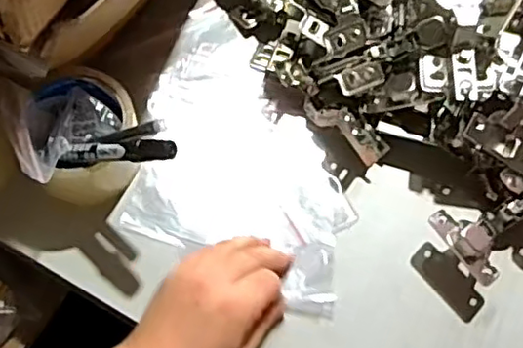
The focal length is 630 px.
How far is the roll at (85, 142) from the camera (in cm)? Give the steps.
Edges: (10, 142), (176, 143)
Physical span ≈ 12.2 cm
Apparent span = √((176 − 10)² + (143 − 142)²) = 166 px
Distance = focal length × physical span ÷ apparent span = 630 × 12.2 ÷ 166 = 46.3 cm
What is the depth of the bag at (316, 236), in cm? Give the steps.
Edges: (321, 168), (326, 318)
Physical span ≈ 11.4 cm
Apparent span = √((326 − 321)² + (318 − 168)²) = 150 px
Distance = focal length × physical span ÷ apparent span = 630 × 11.4 ÷ 150 = 47.9 cm
